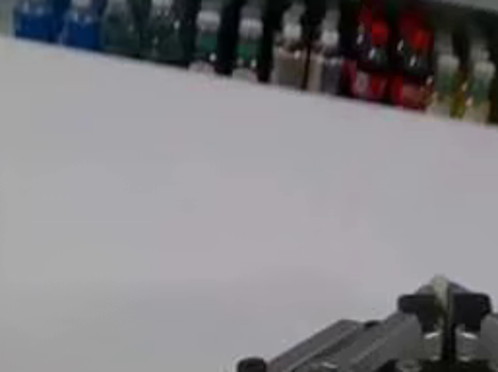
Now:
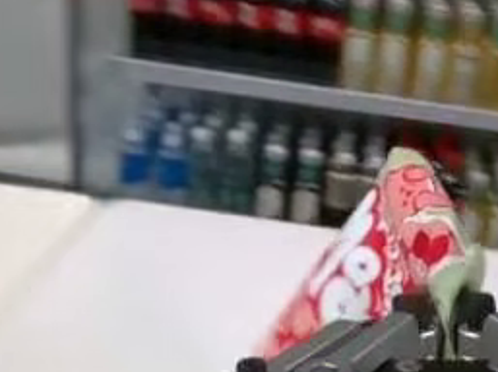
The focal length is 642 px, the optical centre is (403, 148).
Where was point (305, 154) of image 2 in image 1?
[245, 24]
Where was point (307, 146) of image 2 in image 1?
[248, 15]
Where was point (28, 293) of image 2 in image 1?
out of view
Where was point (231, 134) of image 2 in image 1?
out of view
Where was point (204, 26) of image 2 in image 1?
out of view
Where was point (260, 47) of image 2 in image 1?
out of view
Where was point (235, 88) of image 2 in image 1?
out of view
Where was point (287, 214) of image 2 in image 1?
hidden
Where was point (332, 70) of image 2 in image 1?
out of view
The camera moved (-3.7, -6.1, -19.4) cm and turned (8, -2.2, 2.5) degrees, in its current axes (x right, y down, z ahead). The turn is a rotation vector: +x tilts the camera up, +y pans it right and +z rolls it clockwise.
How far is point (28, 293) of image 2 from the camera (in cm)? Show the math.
Match in image 1: out of view, so can't triangulate
Depth ≈ 44.7 cm
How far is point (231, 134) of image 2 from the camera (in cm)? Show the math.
Match in image 1: out of view, so can't triangulate
Depth ≈ 135.0 cm
